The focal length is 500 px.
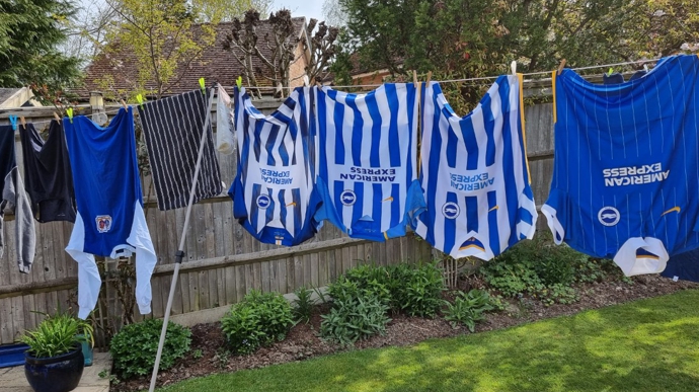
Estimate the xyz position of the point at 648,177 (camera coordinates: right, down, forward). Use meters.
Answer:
(1.79, -0.11, 3.05)

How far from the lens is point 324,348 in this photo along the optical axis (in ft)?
16.0

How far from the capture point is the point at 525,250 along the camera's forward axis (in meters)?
6.48

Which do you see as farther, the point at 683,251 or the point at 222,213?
the point at 222,213

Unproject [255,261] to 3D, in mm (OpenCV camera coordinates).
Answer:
(-1029, 721, 5440)

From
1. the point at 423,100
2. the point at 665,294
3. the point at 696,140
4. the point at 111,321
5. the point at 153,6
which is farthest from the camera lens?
the point at 153,6

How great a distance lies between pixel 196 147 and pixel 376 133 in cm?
140

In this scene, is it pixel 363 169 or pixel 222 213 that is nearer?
pixel 363 169

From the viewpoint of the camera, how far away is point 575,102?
10.5 feet

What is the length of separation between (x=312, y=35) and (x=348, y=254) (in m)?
4.97

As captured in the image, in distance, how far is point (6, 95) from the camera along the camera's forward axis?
19.0ft

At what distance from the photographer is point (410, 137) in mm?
3522

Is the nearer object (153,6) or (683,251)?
(683,251)

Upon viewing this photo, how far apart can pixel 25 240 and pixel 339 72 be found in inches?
220

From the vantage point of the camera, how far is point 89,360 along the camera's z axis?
4.60 m

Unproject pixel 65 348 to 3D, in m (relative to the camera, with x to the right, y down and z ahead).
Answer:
(-2.37, 1.27, 4.09)

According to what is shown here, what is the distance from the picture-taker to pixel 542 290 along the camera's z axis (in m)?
5.97

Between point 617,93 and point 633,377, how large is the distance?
2.42 meters

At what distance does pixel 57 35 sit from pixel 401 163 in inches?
500

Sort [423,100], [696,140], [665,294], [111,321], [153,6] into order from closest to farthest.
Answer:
[696,140] < [423,100] < [111,321] < [665,294] < [153,6]

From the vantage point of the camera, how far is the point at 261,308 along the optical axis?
16.2 ft

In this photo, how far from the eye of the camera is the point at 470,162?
11.2 feet

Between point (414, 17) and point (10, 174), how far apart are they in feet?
17.9
